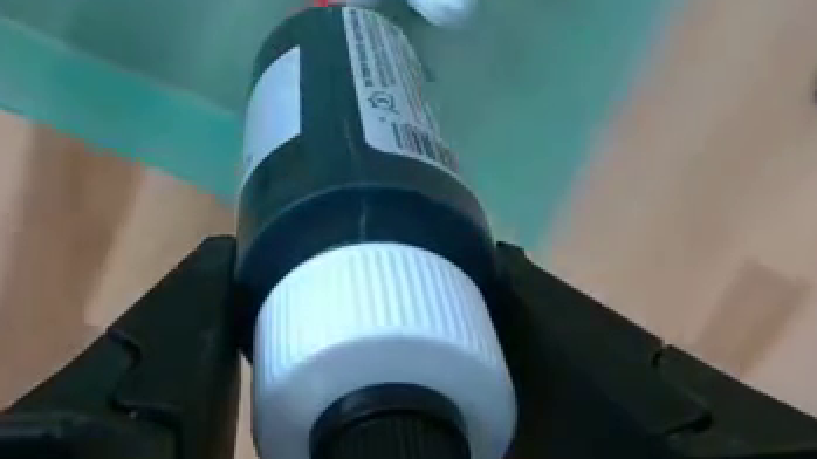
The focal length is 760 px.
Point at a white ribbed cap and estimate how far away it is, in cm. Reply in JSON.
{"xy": [373, 319], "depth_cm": 7.0}
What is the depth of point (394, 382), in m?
0.071
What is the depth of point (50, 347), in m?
0.298
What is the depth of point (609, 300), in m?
0.298
